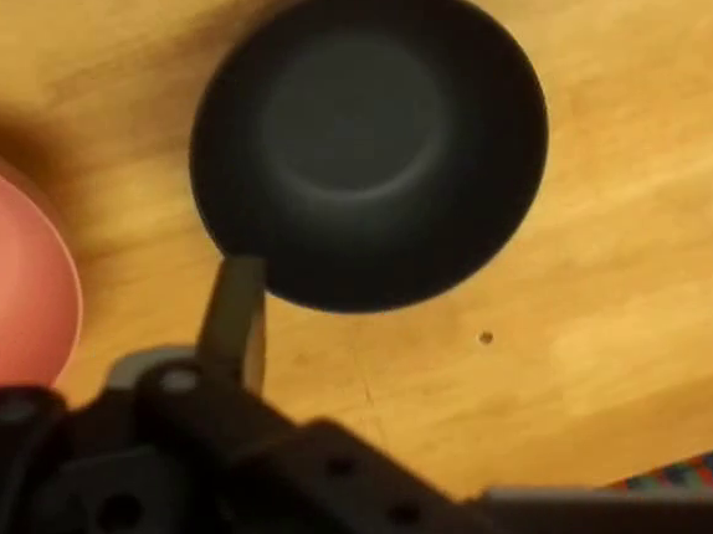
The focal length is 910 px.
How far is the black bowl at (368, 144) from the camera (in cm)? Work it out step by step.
True span ≈ 16.5 cm
Edge pixels: (242, 39), (497, 252)
Apparent span = sqrt((497 - 242)^2 + (252 - 39)^2) = 332 px
Depth = focal length * true span / apparent span = 910 * 16.5 / 332 = 45.2 cm
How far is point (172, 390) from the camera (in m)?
0.112
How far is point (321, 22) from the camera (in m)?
0.445
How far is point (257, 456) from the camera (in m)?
0.093
